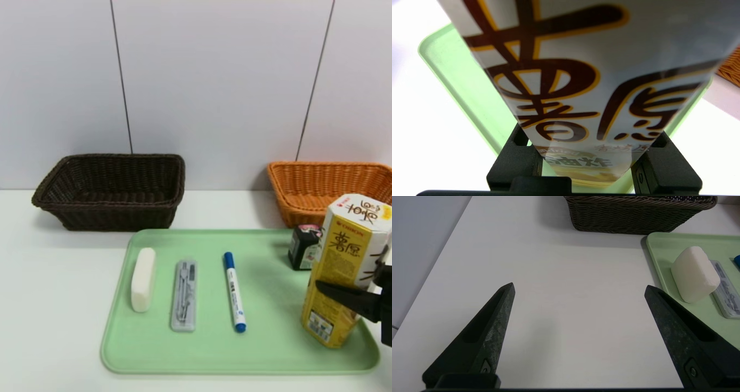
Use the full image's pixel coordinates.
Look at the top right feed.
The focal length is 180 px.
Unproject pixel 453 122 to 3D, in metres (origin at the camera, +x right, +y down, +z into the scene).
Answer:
(-0.149, 0.031, 0.229)

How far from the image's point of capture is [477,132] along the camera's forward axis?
0.22 metres

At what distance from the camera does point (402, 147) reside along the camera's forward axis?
21.8cm

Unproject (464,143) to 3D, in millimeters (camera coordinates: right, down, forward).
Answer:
(-126, 54, 214)

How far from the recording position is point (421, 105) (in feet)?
0.81

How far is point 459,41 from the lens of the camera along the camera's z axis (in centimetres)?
30.2

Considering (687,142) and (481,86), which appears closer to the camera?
(687,142)

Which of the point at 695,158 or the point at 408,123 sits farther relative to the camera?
the point at 408,123

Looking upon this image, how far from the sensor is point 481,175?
0.639 ft

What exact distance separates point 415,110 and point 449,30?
6.25 inches

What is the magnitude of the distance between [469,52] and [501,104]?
124 millimetres

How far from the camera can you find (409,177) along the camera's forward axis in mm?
200

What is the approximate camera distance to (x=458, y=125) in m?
0.23

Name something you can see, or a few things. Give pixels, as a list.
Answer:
- carton [582, 81]

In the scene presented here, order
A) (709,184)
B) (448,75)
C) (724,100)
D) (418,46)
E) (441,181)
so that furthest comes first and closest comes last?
(418,46), (448,75), (724,100), (441,181), (709,184)

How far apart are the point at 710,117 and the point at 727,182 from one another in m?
0.07

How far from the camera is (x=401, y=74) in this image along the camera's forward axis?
0.28m
